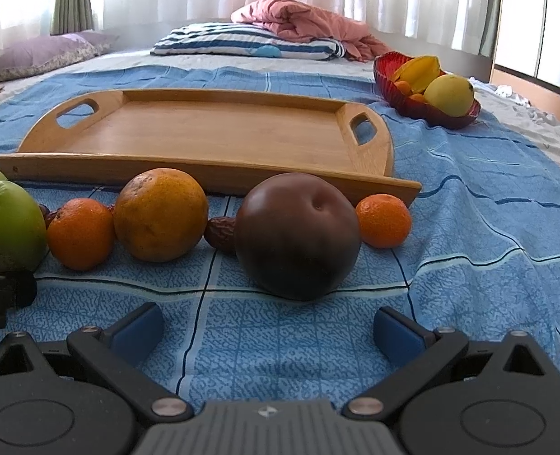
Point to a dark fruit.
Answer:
(x=298, y=235)
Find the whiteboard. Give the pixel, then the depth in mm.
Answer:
Whiteboard not visible.
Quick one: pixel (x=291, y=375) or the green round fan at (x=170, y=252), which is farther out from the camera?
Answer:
Not in frame.
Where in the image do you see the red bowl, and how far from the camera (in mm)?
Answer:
(x=427, y=111), 481 mm
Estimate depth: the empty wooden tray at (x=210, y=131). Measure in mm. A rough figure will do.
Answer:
333 mm.
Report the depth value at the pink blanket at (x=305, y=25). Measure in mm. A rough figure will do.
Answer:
1031 mm.
